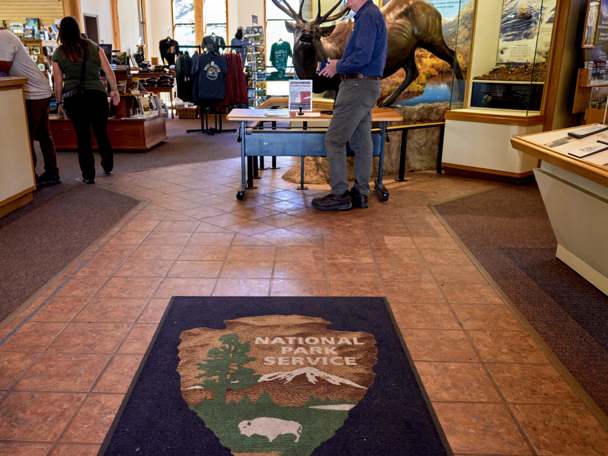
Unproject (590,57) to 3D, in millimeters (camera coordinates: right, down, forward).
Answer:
(2849, -1694, 5582)

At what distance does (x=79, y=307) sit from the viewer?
2.76m

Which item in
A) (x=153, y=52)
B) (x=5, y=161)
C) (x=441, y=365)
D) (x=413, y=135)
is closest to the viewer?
(x=441, y=365)

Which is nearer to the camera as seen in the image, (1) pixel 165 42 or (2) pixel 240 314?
(2) pixel 240 314

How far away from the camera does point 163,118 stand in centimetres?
838

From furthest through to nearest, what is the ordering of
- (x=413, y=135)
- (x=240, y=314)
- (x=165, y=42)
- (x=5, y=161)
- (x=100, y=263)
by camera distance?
1. (x=165, y=42)
2. (x=413, y=135)
3. (x=5, y=161)
4. (x=100, y=263)
5. (x=240, y=314)

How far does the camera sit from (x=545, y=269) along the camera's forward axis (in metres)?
3.43

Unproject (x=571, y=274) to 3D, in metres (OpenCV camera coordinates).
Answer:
(1.61, 0.28, 3.37)

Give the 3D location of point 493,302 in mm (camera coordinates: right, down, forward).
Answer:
(1002, 393, 2946)

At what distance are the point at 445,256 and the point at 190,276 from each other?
1.64 metres

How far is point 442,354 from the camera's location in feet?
7.80

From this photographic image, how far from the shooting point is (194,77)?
8.76 metres

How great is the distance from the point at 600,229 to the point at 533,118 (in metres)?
3.02

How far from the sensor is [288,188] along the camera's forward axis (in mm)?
5536

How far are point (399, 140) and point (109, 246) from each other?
12.0 feet

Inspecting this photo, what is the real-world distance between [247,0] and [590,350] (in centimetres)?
1349

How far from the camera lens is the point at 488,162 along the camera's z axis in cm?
581

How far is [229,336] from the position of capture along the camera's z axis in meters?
2.49

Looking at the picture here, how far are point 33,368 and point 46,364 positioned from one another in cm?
5

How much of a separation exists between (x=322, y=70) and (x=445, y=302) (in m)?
2.37

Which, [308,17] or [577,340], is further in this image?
[308,17]

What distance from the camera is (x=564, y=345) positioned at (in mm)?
2511
